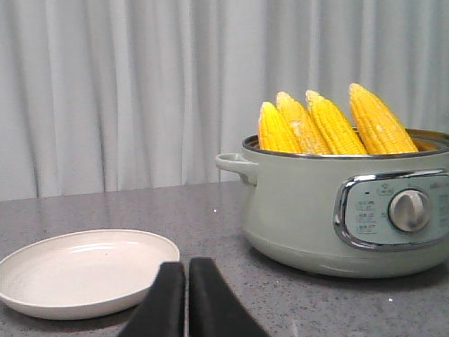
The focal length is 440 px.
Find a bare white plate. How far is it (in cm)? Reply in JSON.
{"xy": [90, 273], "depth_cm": 48.6}
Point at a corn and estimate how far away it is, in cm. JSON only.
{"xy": [384, 134], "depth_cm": 53.8}
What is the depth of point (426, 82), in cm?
96.8
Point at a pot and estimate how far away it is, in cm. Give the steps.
Location: (339, 215)
Edges: (339, 155), (343, 276)
Size in pixels = sqrt((343 - 339)^2 + (276 - 155)^2) = 121 px
Real size ≈ 11.9 cm
Distance = focal length * real size / size in pixels = 440 * 11.9 / 121 = 43.3 cm
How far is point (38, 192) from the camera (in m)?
0.881
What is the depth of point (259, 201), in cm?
48.1
